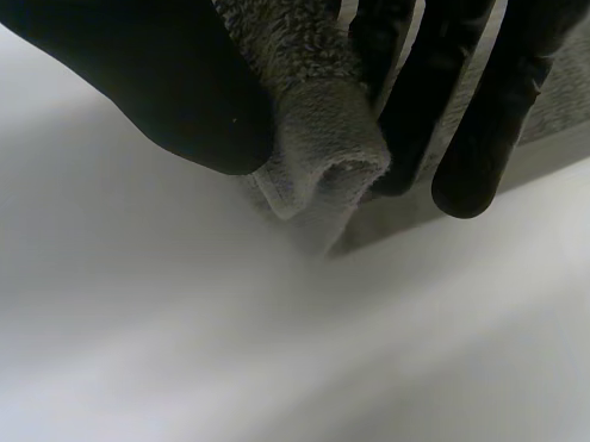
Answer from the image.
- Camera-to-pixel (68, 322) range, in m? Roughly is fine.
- 0.24 meters.
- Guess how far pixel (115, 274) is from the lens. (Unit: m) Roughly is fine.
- 0.24 meters.
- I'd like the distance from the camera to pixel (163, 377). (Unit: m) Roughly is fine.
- 0.25 meters.
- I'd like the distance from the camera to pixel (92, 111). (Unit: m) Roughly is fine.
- 0.24 meters.
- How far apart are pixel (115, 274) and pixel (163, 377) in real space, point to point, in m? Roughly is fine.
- 0.06 meters.
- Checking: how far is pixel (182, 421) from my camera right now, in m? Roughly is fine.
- 0.25 meters.
